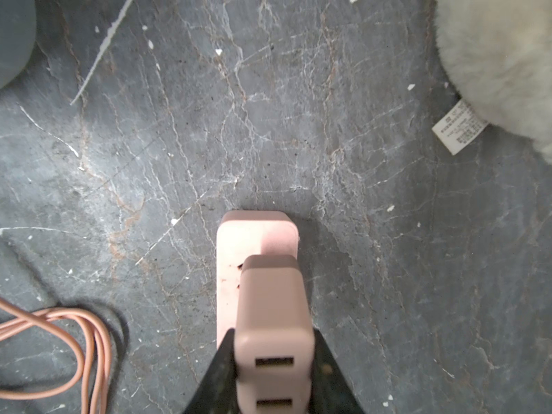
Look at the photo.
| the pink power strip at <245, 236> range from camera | 11.9 centimetres. |
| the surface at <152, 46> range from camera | 11.6 centimetres. |
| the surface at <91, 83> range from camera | 11.6 centimetres. |
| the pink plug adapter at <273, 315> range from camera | 7.8 centimetres. |
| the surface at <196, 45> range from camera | 11.8 centimetres. |
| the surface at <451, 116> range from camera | 14.4 centimetres. |
